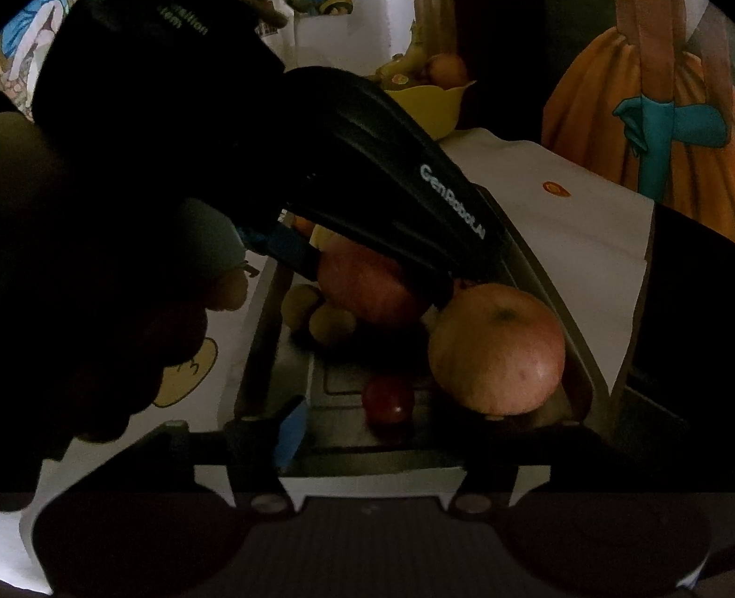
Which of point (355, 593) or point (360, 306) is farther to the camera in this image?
point (360, 306)

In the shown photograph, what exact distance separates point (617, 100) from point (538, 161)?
0.329m

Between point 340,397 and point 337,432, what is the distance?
0.86 inches

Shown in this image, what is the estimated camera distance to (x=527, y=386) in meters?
0.131

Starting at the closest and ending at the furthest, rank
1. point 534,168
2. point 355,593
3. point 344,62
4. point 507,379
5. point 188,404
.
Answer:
point 355,593
point 507,379
point 188,404
point 534,168
point 344,62

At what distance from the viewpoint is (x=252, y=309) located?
8.58 inches

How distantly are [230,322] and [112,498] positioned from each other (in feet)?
0.656

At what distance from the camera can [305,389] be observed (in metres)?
0.181

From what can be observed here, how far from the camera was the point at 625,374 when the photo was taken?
0.553 ft

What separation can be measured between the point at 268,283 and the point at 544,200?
0.305 metres

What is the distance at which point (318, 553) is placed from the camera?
4.1 cm

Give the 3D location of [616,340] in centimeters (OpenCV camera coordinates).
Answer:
(16.3, 2.5, 18.4)

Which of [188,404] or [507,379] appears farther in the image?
[188,404]

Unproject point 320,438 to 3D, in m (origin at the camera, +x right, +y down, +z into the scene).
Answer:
(-0.023, 0.066, 0.155)

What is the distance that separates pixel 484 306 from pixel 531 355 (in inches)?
1.16

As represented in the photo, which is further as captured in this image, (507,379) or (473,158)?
(473,158)

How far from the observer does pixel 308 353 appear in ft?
0.661

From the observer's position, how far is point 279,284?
0.240 m

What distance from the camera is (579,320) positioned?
205 mm

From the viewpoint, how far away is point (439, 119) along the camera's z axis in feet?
1.493

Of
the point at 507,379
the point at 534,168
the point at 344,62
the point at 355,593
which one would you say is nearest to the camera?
the point at 355,593

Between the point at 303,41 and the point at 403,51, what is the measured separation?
0.218m

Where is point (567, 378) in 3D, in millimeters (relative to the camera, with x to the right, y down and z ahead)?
(109, 42, 164)
